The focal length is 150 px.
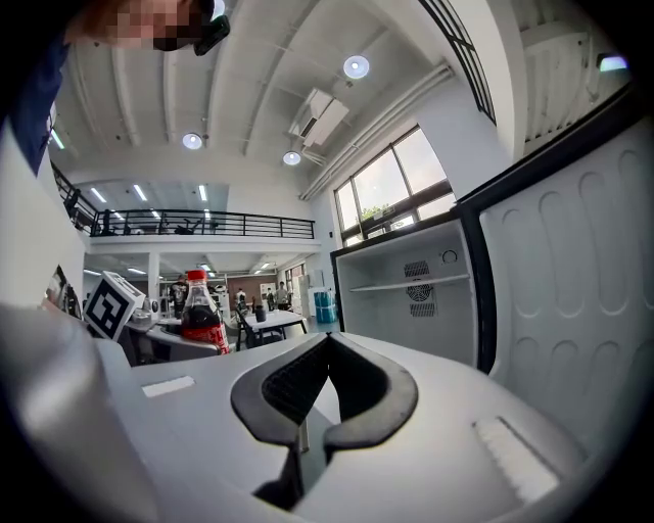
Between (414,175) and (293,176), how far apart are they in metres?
4.375

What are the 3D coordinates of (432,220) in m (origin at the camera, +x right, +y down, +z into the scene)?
(0.224, -0.082, 0.289)

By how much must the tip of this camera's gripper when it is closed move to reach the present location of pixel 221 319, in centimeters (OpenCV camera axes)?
(-15.0, 3.7, 8.5)

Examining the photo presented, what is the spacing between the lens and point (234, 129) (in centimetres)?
334.0

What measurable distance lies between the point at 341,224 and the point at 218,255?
419.2 centimetres

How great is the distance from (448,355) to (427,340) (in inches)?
3.57

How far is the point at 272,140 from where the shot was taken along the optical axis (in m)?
3.986

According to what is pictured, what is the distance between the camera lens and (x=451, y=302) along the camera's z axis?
15.96 inches

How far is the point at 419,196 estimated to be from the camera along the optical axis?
2978 millimetres

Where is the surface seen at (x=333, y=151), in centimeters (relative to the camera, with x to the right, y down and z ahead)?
(16.7, -333.7, 425.6)

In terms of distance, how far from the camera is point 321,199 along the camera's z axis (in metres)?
5.348

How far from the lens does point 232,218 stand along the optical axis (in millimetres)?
4187

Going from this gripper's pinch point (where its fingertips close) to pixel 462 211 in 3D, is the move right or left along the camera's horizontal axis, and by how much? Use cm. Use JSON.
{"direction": "right", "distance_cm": 23.3}

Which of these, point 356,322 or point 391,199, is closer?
point 356,322

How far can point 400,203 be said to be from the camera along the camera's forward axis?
3381 millimetres

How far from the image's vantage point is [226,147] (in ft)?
12.723

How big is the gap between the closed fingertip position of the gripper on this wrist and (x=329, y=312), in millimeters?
3840

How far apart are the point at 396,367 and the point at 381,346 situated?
2.1 cm

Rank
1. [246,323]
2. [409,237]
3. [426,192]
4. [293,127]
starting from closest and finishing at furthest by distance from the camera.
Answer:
[409,237] < [246,323] < [426,192] < [293,127]

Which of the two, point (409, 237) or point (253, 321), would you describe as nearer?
point (409, 237)

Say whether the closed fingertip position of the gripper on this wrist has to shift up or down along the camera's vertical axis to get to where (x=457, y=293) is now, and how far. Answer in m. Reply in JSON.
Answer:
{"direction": "down", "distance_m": 0.057}

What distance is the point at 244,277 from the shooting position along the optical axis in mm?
5621

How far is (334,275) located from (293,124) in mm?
4659

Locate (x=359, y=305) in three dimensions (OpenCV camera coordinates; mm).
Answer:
(111, 171, 533)

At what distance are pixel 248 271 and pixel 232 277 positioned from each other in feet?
2.235

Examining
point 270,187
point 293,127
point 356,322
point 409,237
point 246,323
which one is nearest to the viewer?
point 409,237
